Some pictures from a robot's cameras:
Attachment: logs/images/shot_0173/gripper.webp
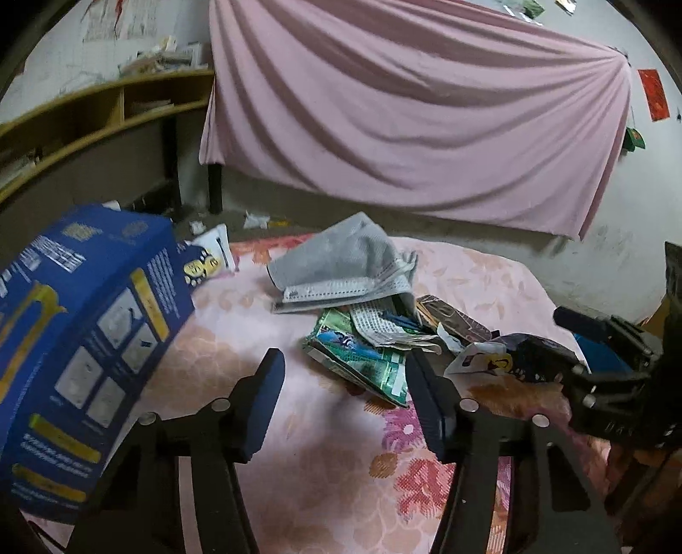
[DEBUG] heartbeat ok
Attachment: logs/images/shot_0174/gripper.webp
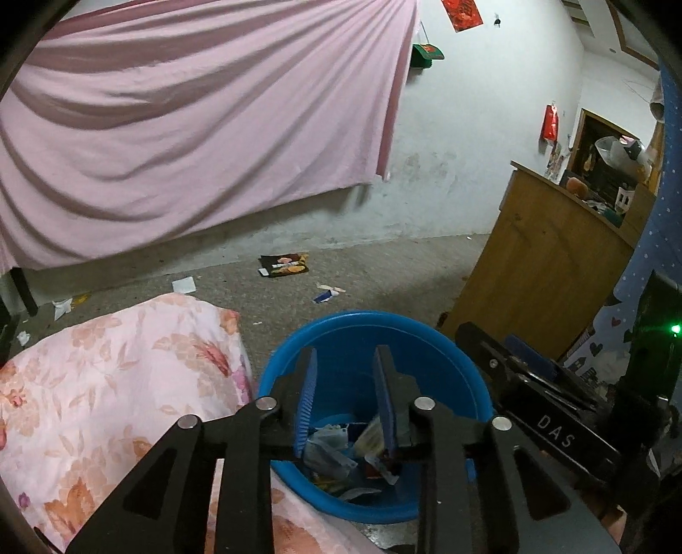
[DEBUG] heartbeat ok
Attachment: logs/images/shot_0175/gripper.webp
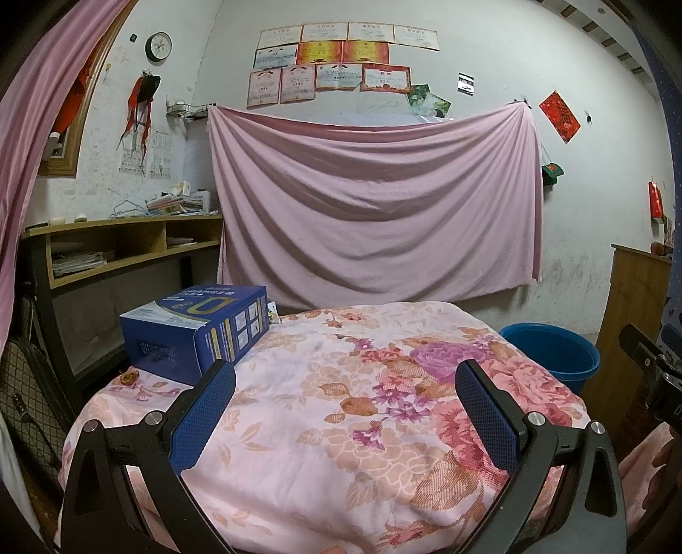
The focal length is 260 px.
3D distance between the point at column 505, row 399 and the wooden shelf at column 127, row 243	120 cm
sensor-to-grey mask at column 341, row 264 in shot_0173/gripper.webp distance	18 cm
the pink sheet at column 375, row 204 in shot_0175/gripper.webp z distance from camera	122 cm
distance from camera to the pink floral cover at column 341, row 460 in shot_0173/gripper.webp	11 cm
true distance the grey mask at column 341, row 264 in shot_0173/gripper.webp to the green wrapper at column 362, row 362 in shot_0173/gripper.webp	7 cm
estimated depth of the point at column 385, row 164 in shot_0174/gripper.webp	103 cm
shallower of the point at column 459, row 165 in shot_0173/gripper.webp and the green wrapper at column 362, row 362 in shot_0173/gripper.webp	the green wrapper at column 362, row 362 in shot_0173/gripper.webp
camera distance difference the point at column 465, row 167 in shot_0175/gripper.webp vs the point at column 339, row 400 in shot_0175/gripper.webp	91 cm
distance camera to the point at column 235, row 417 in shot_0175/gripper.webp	19 cm
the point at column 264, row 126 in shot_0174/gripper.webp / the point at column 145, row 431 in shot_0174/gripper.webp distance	92 cm
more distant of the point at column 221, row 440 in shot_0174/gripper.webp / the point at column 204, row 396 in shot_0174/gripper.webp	the point at column 204, row 396 in shot_0174/gripper.webp
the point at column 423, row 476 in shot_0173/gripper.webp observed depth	11 cm
